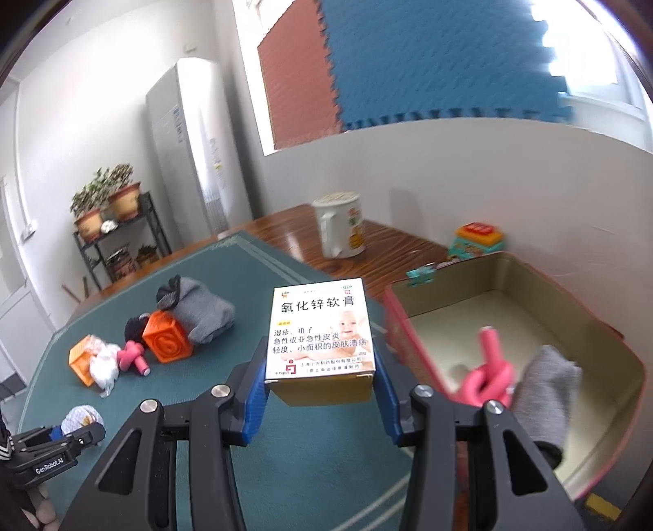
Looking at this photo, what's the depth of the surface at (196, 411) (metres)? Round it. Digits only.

0.06

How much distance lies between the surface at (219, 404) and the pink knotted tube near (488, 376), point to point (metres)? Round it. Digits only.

0.19

